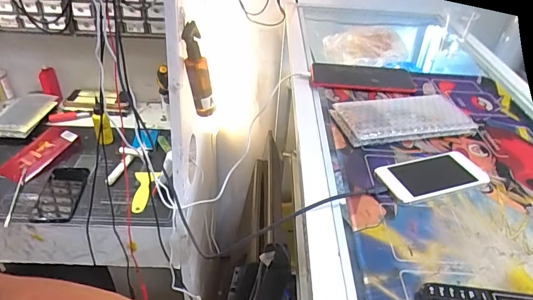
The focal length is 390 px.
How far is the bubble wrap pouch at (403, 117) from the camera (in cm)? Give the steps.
Edges: (338, 126), (468, 115)
Real span across the view ≈ 17.8 cm
Span in pixels = √((468 - 338)² + (126 - 115)²) = 130 px
Distance = focal length · real span / span in pixels = 390 · 17.8 / 130 = 53.4 cm
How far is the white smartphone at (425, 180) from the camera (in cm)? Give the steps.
Edges: (374, 170), (490, 181)
Real span across the view ≈ 13.3 cm
Span in pixels = √((490 - 374)² + (181 - 170)²) = 117 px
Distance = focal length · real span / span in pixels = 390 · 13.3 / 117 = 44.3 cm
